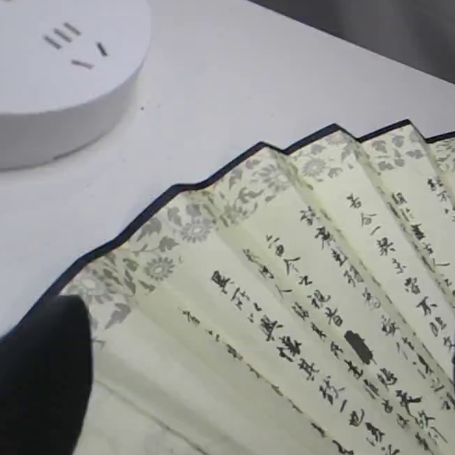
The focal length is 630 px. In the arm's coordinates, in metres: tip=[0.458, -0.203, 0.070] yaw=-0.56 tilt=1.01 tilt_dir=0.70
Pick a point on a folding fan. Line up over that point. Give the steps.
Folding fan: at (293, 269)
Where the gripper would land: (123, 446)
Error right in the picture ≈ 0.066 m
Error up in the picture ≈ 0.077 m
Picture right, in the arm's axes = (cos(yaw), sin(yaw)) = (cos(-0.56), sin(-0.56)) = (0.847, -0.531)
Picture up, in the arm's axes = (-sin(yaw), cos(yaw)) = (0.531, 0.847)
Move = error right · picture right + error up · picture up = 0.066 · (0.847, -0.531) + 0.077 · (0.531, 0.847) = (0.097, 0.030) m
New position = tip + move = (0.458, -0.203) + (0.097, 0.030) = (0.555, -0.173) m
Length of the move = √(0.097² + 0.030²) = 0.102 m
Lined up to begin with (within 0.02 m)? 0.102 ≥ 0.02, so no
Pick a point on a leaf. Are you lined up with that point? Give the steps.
Leaf: at (151, 227)
Where the gripper would land: (123, 446)
Error right in the picture ≈ 0.002 m
Error up in the picture ≈ 0.083 m
Picture right, in the arm's axes = (cos(yaw), sin(yaw)) = (cos(-0.56), sin(-0.56)) = (0.847, -0.531)
Picture up, in the arm's axes = (-sin(yaw), cos(yaw)) = (0.531, 0.847)
Move = error right · picture right + error up · picture up = 0.002 · (0.847, -0.531) + 0.083 · (0.531, 0.847) = (0.046, 0.069) m
New position = tip + move = (0.458, -0.203) + (0.046, 0.069) = (0.504, -0.134) m
Length of the move = √(0.046² + 0.069²) = 0.083 m
Lined up (within 0.02 m)? 0.083 ≥ 0.02, so no
